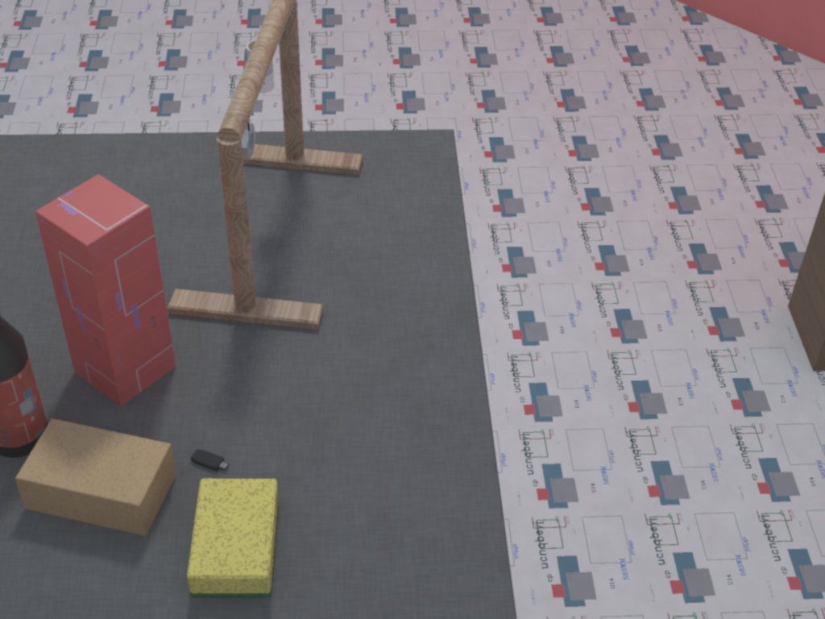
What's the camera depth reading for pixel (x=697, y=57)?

about 3.3 meters

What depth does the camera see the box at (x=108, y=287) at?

about 1.1 meters

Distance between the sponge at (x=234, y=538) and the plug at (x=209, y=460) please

about 0.1 meters

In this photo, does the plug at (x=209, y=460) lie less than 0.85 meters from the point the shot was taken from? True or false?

false

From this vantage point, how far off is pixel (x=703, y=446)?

about 2.4 meters

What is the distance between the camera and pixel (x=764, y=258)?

about 2.8 meters

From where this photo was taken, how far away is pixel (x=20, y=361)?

about 1.1 meters

